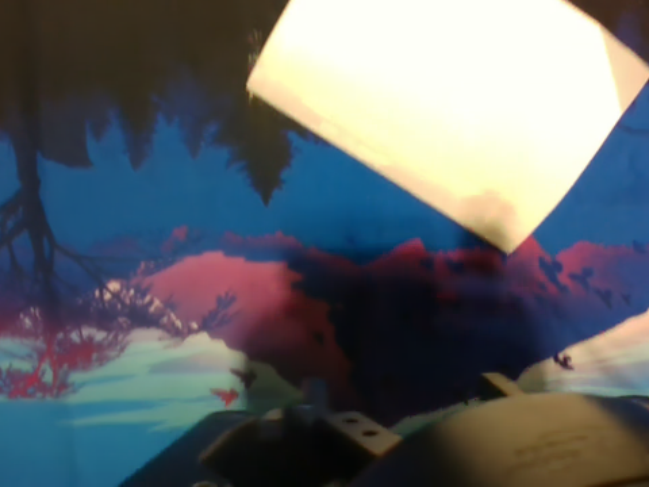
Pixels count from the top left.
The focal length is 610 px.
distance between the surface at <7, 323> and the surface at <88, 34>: 20 cm.
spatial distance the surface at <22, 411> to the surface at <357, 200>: 28 cm.
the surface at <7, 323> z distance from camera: 42 cm.
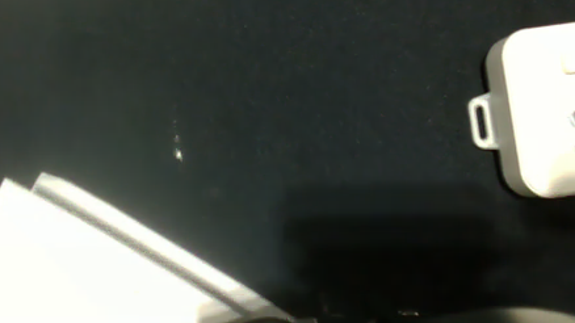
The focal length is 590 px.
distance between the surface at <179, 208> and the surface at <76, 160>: 5 cm.
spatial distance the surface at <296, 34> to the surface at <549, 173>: 13 cm.
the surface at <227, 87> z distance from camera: 28 cm.
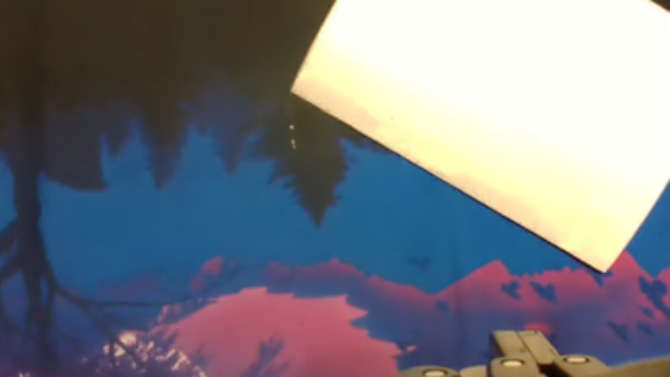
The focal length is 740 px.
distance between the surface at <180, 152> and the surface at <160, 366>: 12 cm.
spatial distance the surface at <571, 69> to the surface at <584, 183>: 7 cm.
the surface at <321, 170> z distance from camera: 43 cm.
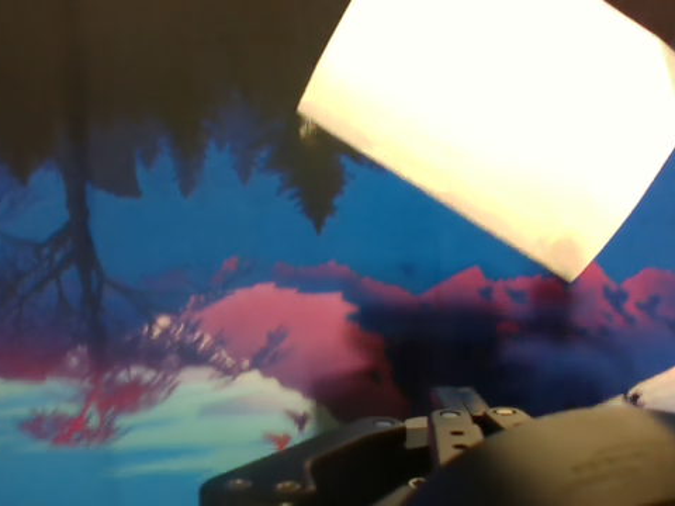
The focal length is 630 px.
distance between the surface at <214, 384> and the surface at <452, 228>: 19 cm.
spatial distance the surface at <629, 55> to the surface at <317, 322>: 25 cm.
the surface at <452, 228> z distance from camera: 42 cm.
